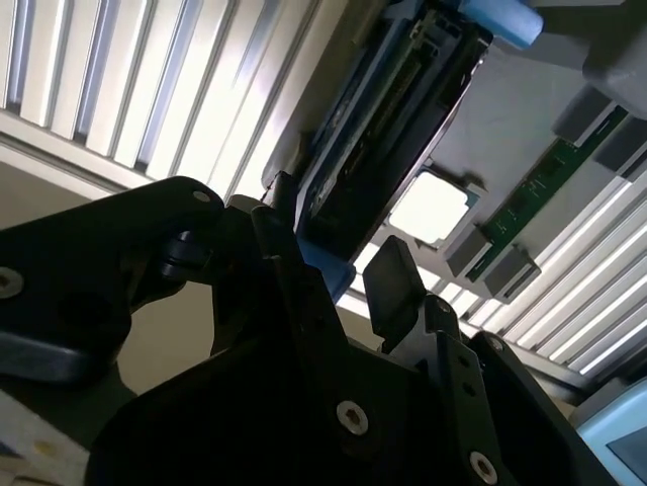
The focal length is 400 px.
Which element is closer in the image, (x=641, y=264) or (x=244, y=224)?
(x=244, y=224)

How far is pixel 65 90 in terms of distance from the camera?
24.4 cm

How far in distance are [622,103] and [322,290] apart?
4.08 inches

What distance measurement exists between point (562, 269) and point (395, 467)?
296 millimetres

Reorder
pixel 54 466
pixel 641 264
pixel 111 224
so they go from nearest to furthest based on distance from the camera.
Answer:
pixel 54 466, pixel 111 224, pixel 641 264

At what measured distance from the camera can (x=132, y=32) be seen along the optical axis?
226 mm

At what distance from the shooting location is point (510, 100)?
0.235m

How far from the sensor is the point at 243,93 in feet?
0.795

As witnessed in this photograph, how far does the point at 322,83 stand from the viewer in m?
0.233

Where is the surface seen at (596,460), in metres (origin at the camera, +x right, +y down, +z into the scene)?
(0.059, 0.047, 0.084)

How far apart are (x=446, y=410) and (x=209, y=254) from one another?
6.4cm

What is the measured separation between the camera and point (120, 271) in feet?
0.247

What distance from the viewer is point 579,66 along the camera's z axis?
0.130 m

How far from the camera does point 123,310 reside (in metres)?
0.068

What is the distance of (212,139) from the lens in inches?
10.16

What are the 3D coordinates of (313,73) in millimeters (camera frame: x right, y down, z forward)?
(-4, -97, 231)

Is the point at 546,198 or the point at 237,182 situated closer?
the point at 546,198

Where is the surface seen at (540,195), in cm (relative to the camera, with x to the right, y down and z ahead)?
(13.4, -2.8, 24.3)

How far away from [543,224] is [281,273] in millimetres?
247

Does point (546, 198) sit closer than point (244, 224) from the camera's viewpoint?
No

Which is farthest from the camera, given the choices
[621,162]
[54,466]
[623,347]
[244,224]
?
[623,347]

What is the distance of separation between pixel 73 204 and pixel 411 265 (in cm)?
25.6

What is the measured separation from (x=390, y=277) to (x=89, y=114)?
0.225m
